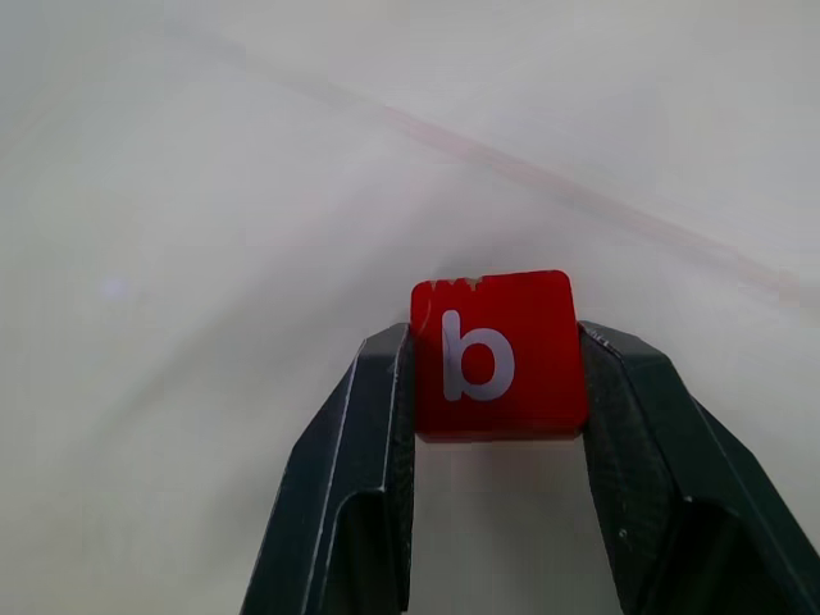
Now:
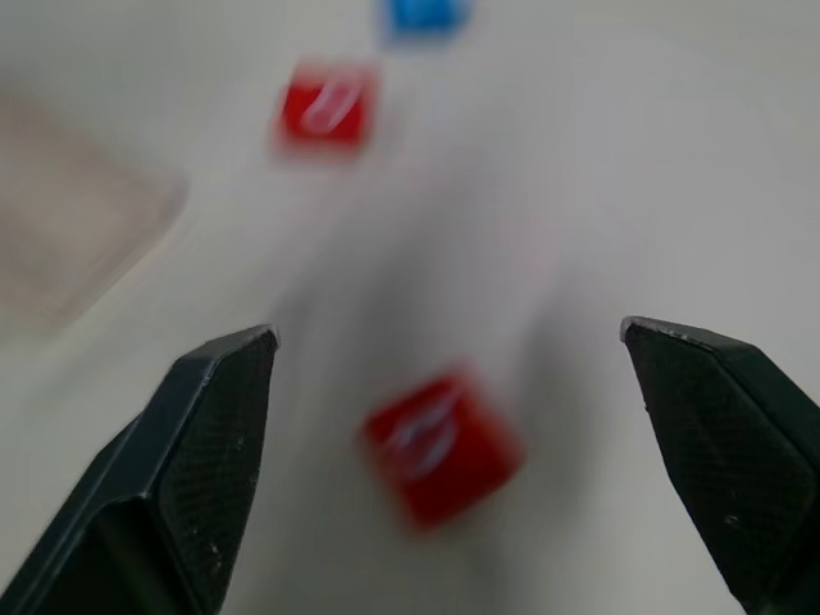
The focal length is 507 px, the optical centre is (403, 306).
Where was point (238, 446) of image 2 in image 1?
on the gripper
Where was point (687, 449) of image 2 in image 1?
on the gripper
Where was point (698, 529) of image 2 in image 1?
on the gripper
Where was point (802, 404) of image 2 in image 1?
on the gripper
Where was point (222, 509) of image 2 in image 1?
on the gripper
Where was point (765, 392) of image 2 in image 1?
on the gripper
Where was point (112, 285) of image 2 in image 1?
out of view
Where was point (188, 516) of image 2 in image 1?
on the gripper
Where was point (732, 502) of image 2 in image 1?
on the gripper
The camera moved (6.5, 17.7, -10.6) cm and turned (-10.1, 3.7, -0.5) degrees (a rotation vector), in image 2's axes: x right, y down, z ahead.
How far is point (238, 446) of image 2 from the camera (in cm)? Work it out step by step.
Same point in image 1: it moves with the camera, so can't triangulate
Depth ≈ 7.8 cm
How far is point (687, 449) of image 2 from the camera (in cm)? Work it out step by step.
Same point in image 1: it moves with the camera, so can't triangulate
Depth ≈ 8.1 cm
